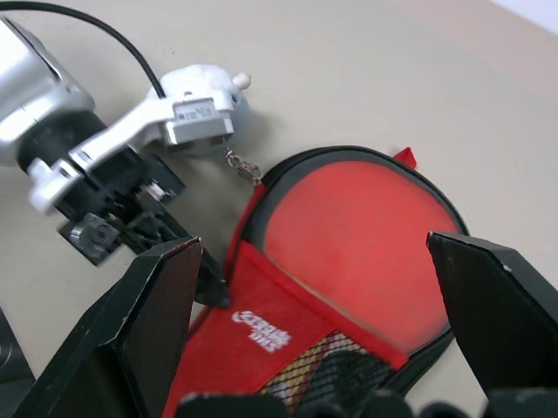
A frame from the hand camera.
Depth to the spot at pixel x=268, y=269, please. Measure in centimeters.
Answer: 24
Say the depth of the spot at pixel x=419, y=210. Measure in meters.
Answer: 0.29
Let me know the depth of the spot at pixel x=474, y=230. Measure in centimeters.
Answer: 30
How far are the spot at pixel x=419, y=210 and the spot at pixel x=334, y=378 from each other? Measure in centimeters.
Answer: 16
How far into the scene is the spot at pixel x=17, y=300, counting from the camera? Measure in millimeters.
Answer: 211
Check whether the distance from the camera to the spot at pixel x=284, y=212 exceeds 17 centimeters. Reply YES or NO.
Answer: YES
